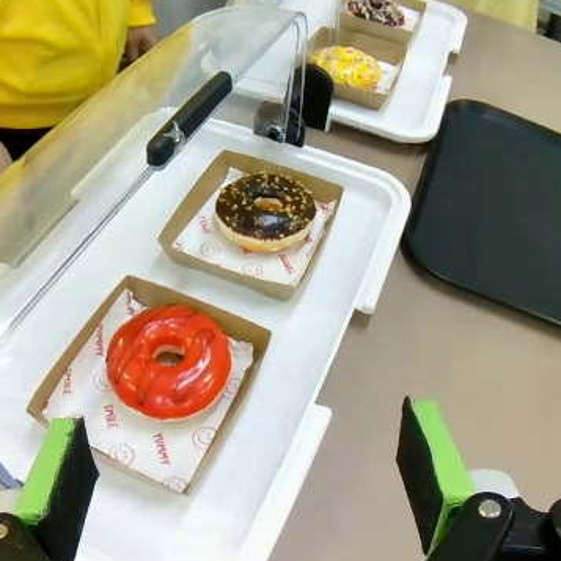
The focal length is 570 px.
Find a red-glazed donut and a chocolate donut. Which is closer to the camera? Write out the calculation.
Red-glazed donut: at (157, 390), depth ≈ 38.9 cm
Chocolate donut: at (266, 211), depth ≈ 52.2 cm
Depths: 38.9 < 52.2
Closer: red-glazed donut
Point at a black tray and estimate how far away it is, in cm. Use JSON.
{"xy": [517, 214], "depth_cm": 56.7}
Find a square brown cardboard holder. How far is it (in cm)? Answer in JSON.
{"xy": [324, 190], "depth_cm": 55.5}
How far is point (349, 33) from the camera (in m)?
0.82
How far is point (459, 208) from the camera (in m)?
0.57
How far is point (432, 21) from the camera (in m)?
0.88
